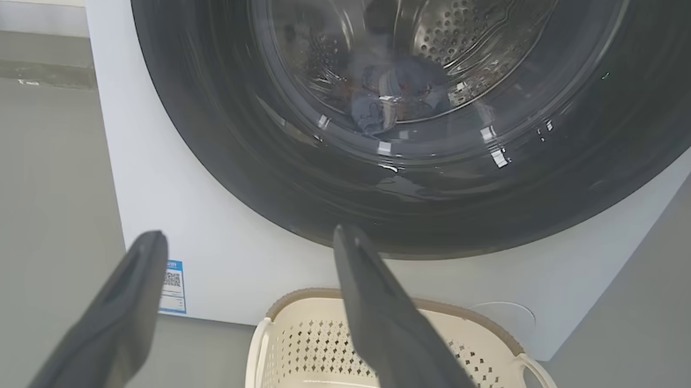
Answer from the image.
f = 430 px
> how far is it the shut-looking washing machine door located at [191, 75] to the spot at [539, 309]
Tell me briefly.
My estimate is 498 mm.
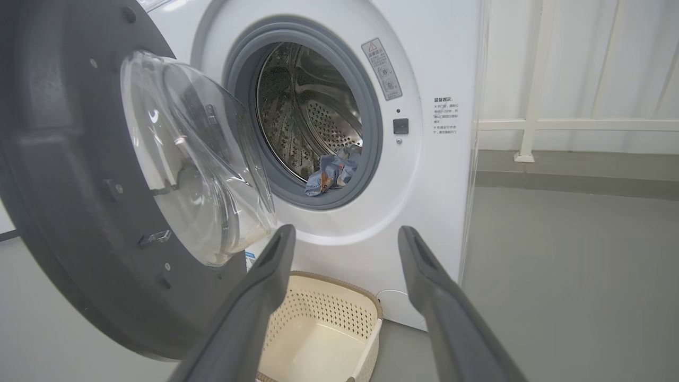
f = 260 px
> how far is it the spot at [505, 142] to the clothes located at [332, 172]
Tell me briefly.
My estimate is 873 mm.
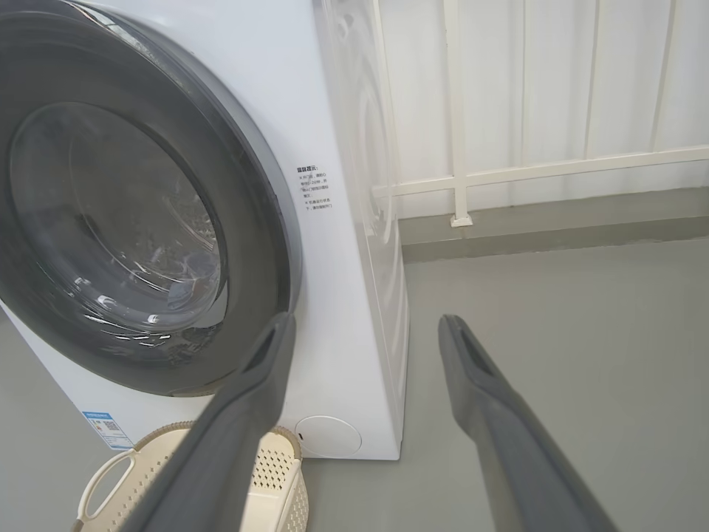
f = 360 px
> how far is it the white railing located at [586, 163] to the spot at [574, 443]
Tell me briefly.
My estimate is 852 mm.
